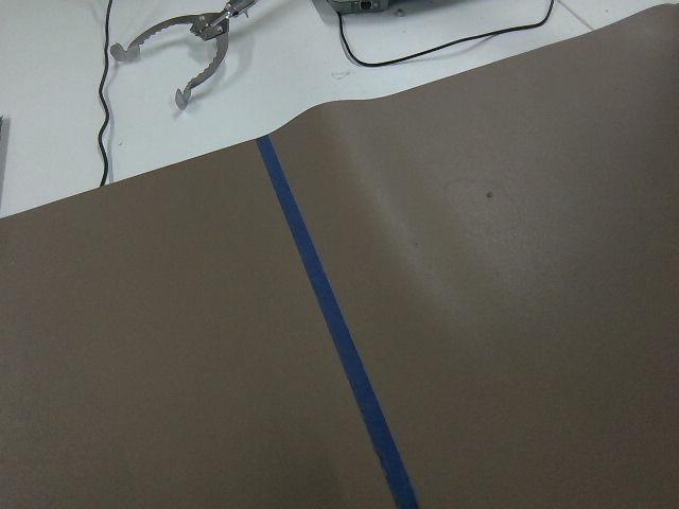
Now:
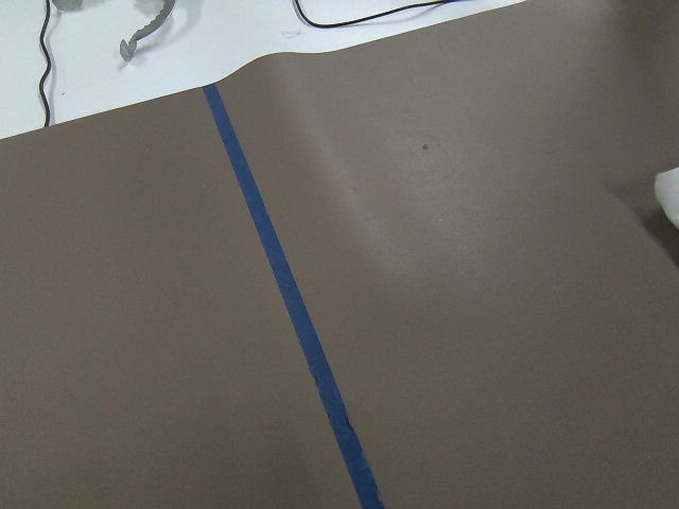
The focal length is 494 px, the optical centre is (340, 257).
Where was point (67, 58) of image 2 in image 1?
[124, 109]
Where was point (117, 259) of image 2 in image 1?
[172, 321]
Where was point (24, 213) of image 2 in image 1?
[82, 274]
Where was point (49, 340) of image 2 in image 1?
[104, 409]
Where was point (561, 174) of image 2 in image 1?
[643, 221]
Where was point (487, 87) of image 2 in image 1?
[553, 127]
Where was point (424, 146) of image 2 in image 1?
[489, 194]
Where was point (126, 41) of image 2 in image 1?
[181, 90]
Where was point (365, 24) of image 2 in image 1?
[414, 61]
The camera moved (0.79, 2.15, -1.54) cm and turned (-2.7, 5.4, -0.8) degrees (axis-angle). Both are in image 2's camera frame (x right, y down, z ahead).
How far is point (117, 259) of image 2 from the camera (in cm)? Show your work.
Same point in image 1: (172, 321)
Lens distortion: small
Without the rotation = (172, 321) rotated by (2.7, -5.4, 0.8) degrees = (118, 297)
Shift in y = 297 - 259 = 38 px
Pixels from centre = 297 - 257 = 40 px
Depth = (focal length × move down - pixels from centre × move ahead) / shift = (494 × 2.15 - 40 × (-1.54)) / 38 = (1062.1 - (-61.6)) / 38 = 1123.7 / 38 = 29.6 cm
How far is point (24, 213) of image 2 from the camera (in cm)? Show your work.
Same point in image 1: (82, 274)
Lens distortion: small
Without the rotation = (82, 274) rotated by (2.7, -5.4, 0.8) degrees = (20, 247)
Shift in y = 247 - 213 = 34 px
Pixels from centre = 247 - 257 = -10 px
Depth = (focal length × move down - pixels from centre × move ahead) / shift = (494 × 2.15 - (-10) × (-1.54)) / 34 = (1062.1 - 15.4) / 34 = 1046.7 / 34 = 30.8 cm
